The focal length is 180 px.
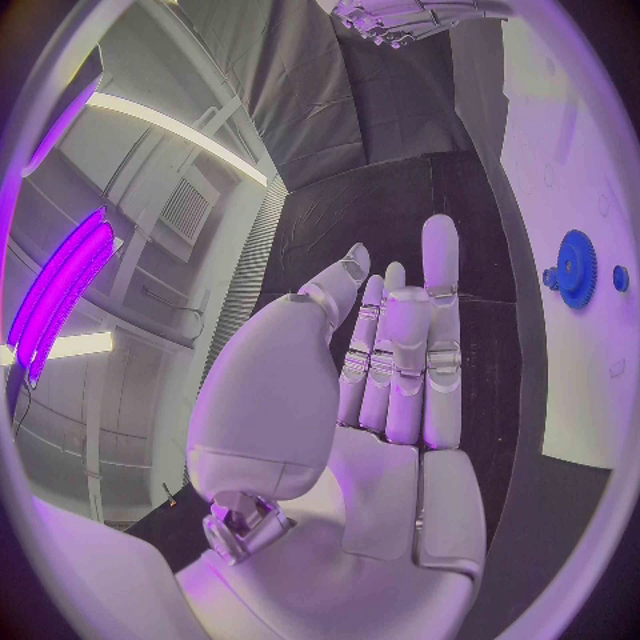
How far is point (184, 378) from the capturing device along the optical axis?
1247 mm

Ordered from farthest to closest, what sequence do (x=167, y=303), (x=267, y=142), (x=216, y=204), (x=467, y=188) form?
(x=216, y=204), (x=167, y=303), (x=267, y=142), (x=467, y=188)

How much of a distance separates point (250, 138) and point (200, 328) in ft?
6.950

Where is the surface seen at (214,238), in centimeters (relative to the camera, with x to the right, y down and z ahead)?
(-115.7, -71.1, 164.9)

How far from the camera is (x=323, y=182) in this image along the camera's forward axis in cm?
111.0

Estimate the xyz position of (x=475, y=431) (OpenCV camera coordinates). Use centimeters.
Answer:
(52.6, 30.4, 44.3)

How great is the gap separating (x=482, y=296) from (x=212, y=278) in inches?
74.98

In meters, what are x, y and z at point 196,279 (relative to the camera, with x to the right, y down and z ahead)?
(-1.263, -0.336, 1.539)

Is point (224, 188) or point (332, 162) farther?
point (224, 188)

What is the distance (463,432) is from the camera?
1.494ft

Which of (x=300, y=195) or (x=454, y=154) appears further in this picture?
(x=300, y=195)

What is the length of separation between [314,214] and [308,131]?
0.438 m

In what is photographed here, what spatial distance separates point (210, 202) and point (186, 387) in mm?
1474

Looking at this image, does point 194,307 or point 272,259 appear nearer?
point 272,259

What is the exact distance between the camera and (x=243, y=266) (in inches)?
49.24

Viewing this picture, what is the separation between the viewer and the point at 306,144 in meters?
0.951

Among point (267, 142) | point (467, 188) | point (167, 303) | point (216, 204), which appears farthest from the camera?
point (216, 204)

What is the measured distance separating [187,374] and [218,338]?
18.71 inches

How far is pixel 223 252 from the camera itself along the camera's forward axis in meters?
1.530

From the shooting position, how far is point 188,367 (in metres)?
1.263

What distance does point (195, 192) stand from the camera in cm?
135.1

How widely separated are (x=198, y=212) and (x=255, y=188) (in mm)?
640

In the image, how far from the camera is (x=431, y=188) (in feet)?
2.442
